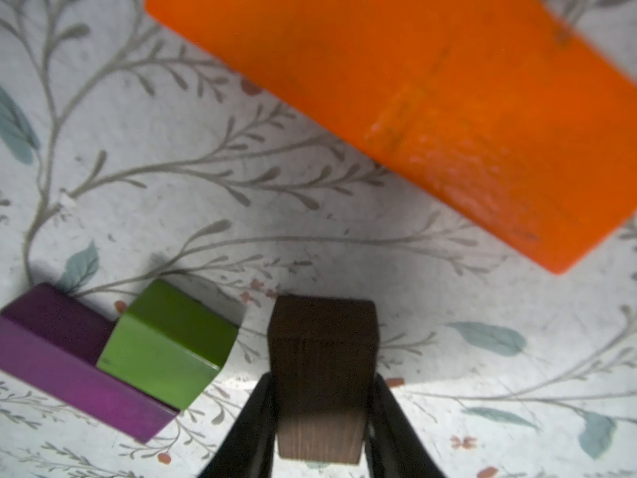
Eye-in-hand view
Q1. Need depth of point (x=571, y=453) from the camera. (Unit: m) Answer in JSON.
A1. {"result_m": 0.106}

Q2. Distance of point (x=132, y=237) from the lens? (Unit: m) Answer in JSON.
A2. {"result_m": 0.079}

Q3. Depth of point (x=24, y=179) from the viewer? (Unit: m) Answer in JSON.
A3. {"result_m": 0.073}

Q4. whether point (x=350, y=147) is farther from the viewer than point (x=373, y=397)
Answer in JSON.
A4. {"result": false}

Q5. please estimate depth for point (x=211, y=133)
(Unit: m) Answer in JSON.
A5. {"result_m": 0.063}

